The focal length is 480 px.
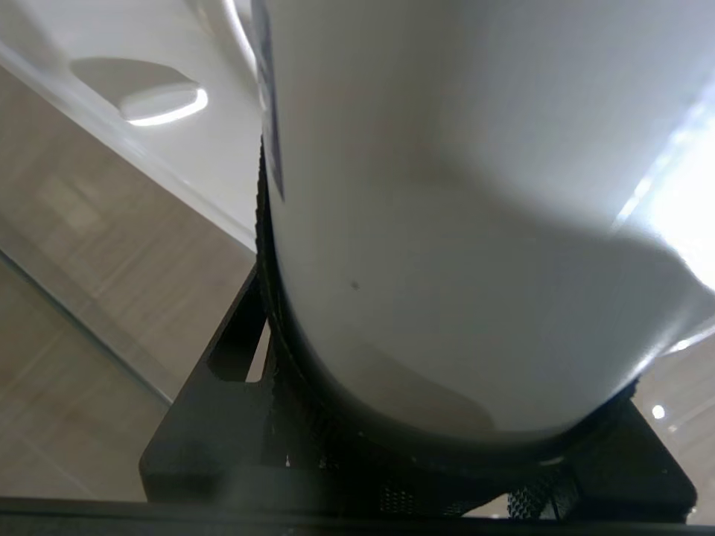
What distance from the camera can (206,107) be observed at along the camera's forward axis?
0.228 meters

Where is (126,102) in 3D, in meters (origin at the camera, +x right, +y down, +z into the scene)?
(-0.109, -0.078, 0.228)

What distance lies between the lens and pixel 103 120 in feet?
0.756

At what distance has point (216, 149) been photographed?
235mm

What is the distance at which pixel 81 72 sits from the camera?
0.222 metres

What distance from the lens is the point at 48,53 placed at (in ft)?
0.717

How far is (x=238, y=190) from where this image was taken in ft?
0.796

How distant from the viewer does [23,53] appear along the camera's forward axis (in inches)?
8.60

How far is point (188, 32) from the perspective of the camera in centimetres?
21.4

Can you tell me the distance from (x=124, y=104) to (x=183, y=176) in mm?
42

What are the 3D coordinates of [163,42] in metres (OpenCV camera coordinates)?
(-0.087, -0.101, 0.216)

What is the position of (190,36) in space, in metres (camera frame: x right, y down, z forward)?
(-0.074, -0.103, 0.215)

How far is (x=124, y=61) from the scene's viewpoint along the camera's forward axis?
0.220m
